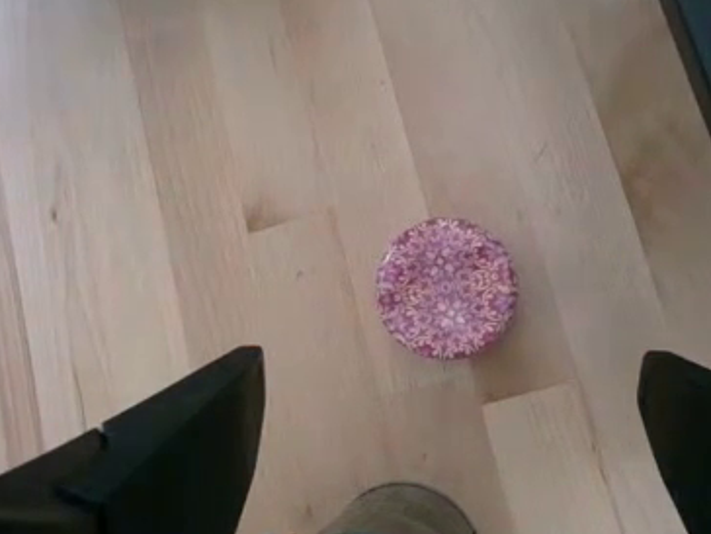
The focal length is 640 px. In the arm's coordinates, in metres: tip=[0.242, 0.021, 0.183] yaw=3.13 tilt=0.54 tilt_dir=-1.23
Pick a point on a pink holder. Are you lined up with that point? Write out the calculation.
Pink holder: at (448, 288)
Spot straight below the gripper: (506, 366)
Gap right in the image ≈ -0.022 m
Gap up in the image ≈ 0.034 m
Image right, in the arm's axes = (cos(yaw), sin(yaw)) = (cos(3.13), sin(3.13)) = (-1.000, 0.012)
Image up, in the arm's axes = (-sin(yaw), cos(yaw)) = (-0.012, -1.000)
Move = gap right × image right + gap up × image up = -0.022 × (-1.000, 0.012) + 0.034 × (-0.012, -1.000) = (0.022, -0.034) m
New position = tip + move = (0.242, 0.021) + (0.022, -0.034) = (0.264, -0.013) m
Length of the move = √(0.022² + (-0.034)²) = 0.040 m
Lined up (within 0.02 m)? 0.040 ≥ 0.02, so no
